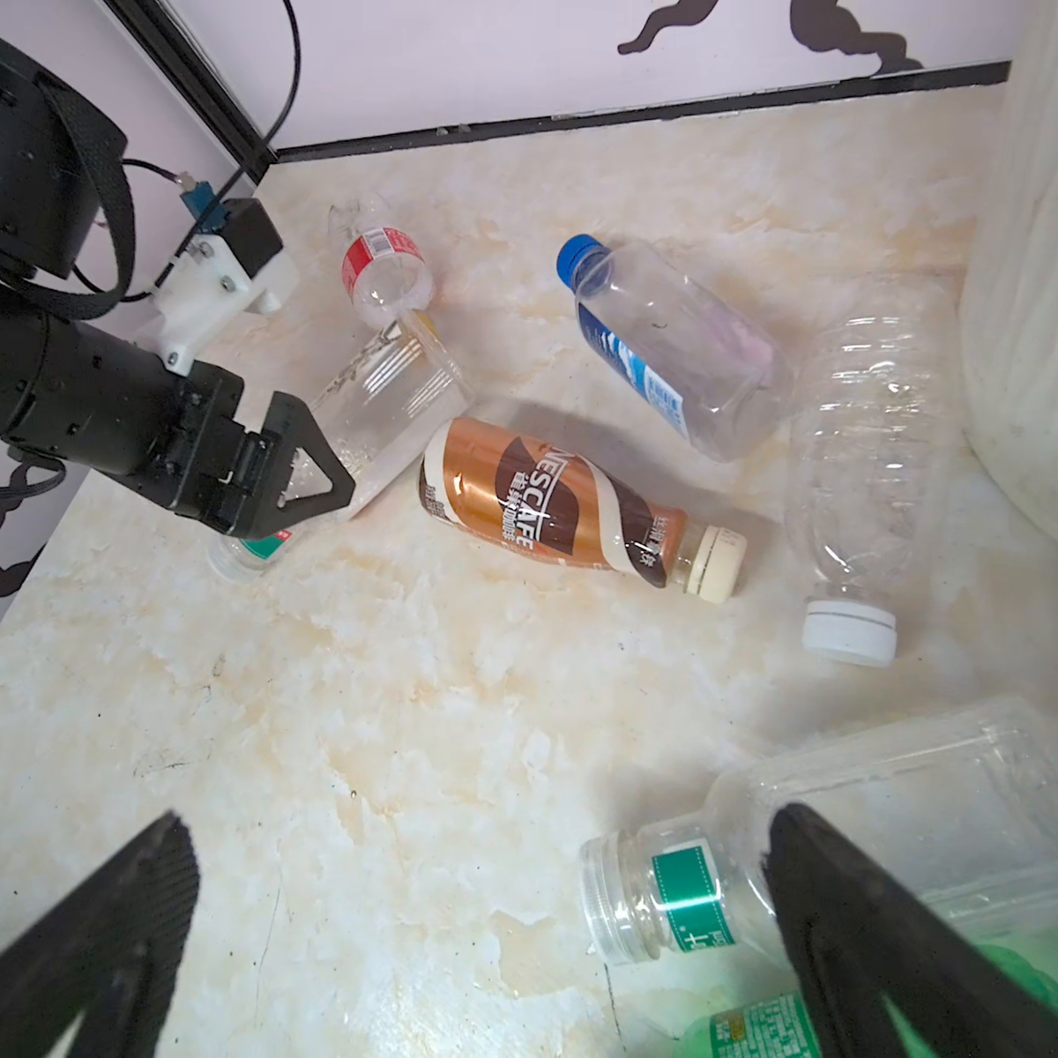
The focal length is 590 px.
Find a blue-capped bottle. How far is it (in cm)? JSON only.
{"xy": [700, 361], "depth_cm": 28.3}
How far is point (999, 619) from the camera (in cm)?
24.0
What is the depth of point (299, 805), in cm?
34.4
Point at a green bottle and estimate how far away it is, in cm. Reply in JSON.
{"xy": [764, 1019], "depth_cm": 19.3}
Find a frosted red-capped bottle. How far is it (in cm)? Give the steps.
Position in the image: (383, 266)
Endpoints: (340, 274), (413, 241)
Size in pixels = √((413 - 340)² + (274 - 241)²) = 80 px
Real size ≈ 5.7 cm
Distance from the camera = focal length × real size / size in pixels = 590 × 5.7 / 80 = 42.0 cm
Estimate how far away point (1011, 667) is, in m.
0.233
